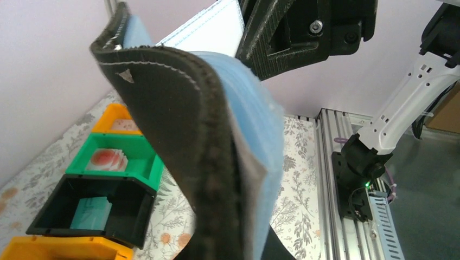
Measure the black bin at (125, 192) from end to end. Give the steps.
Real size: about 18.4 cm
Edges: (46, 201), (150, 215)
Size in the image = sqrt((150 - 46)^2 + (215 - 201)^2) = 105 px
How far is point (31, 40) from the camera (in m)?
0.518
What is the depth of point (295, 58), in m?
0.128
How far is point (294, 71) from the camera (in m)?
0.753
